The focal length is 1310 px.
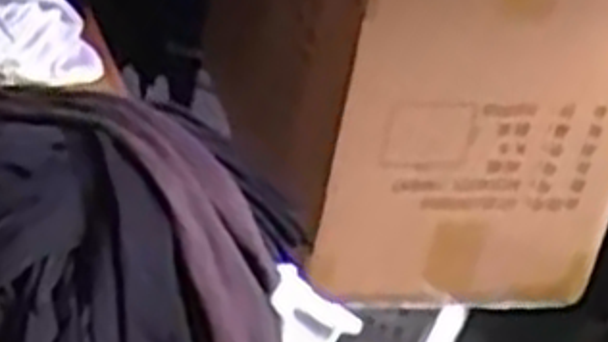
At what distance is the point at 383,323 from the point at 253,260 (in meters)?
0.747

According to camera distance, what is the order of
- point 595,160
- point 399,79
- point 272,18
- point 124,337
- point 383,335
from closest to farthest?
point 124,337
point 399,79
point 595,160
point 272,18
point 383,335

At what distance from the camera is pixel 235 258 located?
0.751 m

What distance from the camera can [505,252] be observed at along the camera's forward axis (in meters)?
1.092

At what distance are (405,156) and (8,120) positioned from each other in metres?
0.339

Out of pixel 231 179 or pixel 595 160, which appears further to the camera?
pixel 595 160

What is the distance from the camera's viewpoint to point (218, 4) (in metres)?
1.364

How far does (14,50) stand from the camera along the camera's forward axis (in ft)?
3.279

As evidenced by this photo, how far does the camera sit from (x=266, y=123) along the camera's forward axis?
1.267m

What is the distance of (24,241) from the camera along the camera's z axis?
72.0cm

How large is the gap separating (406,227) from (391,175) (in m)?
0.066

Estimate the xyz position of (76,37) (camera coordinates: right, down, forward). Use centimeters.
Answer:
(-18.2, -10.7, 103.7)

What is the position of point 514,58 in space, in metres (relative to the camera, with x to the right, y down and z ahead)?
(0.154, -0.083, 0.969)

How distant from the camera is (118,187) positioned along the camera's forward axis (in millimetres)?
739

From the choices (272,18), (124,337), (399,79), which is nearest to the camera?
(124,337)

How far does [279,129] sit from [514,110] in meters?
0.292

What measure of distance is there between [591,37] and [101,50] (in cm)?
38.8

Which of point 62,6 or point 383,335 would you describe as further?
point 383,335

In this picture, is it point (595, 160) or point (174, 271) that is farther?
point (595, 160)

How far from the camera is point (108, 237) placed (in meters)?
0.727

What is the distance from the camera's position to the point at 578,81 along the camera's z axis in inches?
39.45

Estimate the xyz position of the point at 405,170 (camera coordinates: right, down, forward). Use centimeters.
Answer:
(7.8, -0.1, 101.9)

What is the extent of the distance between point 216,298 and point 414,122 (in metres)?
0.297
